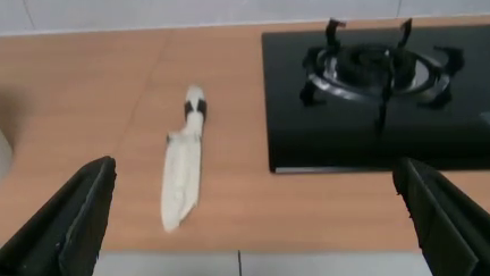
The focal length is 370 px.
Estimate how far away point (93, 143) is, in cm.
51.2
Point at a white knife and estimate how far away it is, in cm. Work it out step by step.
Location: (182, 169)
Endpoints: (166, 157), (200, 160)
Size in pixels = √((200 − 166)² + (160 − 157)²) = 34 px
Real size ≈ 4.3 cm
Distance = focal length × real size / size in pixels = 370 × 4.3 / 34 = 46.8 cm
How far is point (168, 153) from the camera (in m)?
0.463
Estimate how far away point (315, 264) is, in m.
0.384
